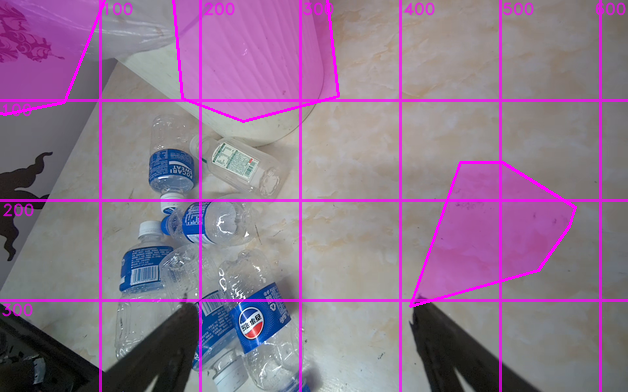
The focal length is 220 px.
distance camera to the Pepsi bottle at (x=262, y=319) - 21.9 centimetres
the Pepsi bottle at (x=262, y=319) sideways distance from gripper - 4.0 centimetres to the left
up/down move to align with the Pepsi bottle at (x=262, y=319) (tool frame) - 12.2 centimetres down
